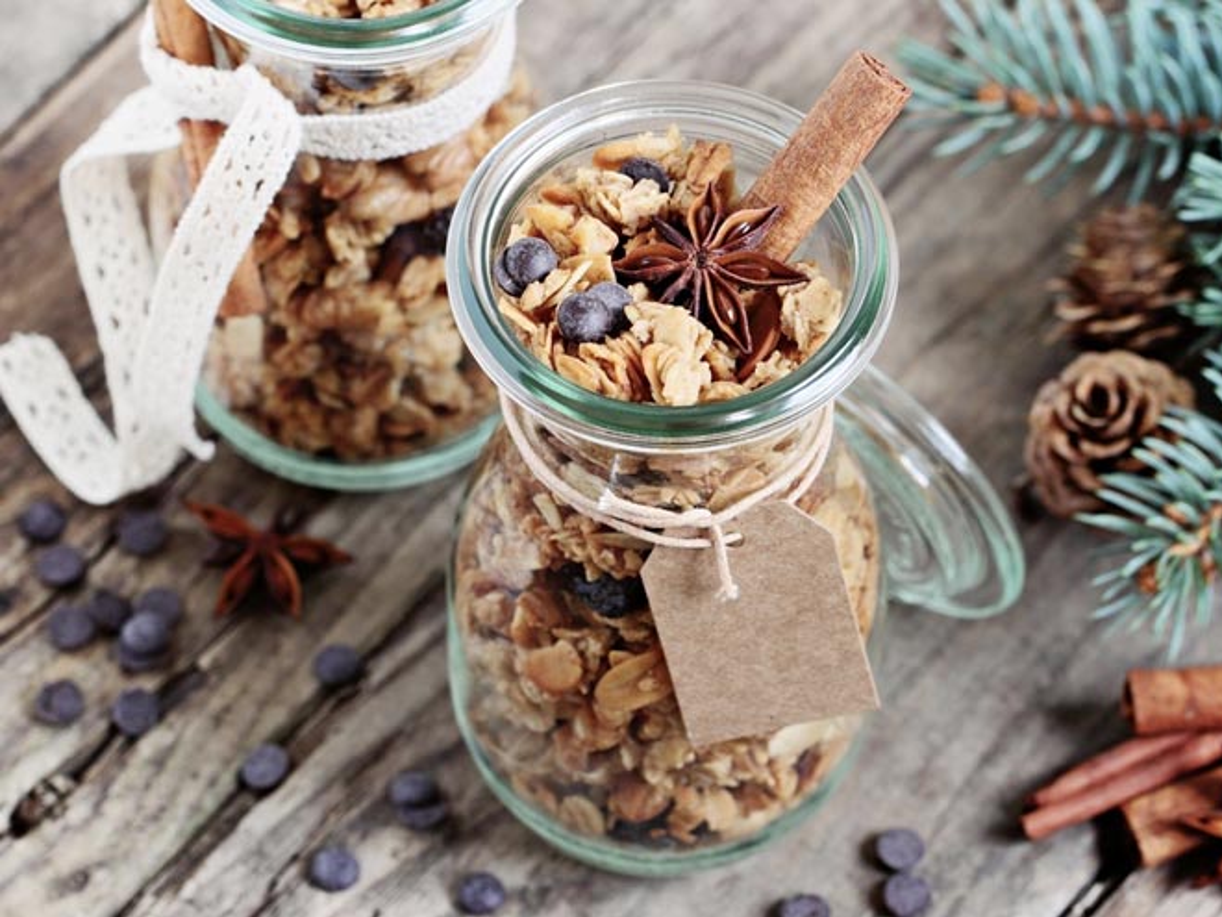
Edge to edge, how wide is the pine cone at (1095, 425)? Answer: Approx. 3.6 centimetres.
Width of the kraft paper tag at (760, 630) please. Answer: Approx. 3.2 centimetres.
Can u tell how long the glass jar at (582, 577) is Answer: Approx. 13.6 centimetres.
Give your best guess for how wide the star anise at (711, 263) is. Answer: Approx. 2.8 centimetres.
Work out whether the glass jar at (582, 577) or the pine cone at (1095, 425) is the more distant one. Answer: The pine cone.
